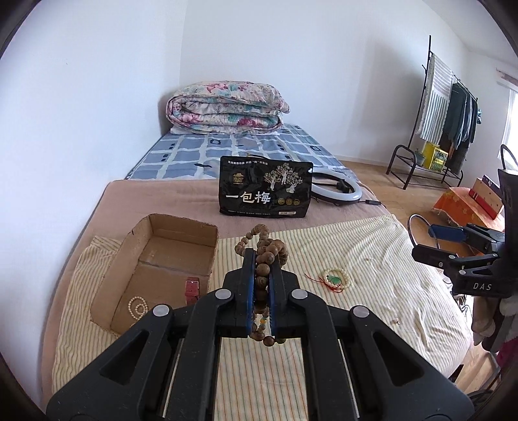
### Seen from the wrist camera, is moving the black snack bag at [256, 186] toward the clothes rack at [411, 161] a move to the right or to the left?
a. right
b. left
a

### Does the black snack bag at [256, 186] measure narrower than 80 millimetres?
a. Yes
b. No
b

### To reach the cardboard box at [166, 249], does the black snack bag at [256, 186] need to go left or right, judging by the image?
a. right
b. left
b

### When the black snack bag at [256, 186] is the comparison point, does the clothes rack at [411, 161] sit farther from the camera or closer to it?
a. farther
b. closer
a

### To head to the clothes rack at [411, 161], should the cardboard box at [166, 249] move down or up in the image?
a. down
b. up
b

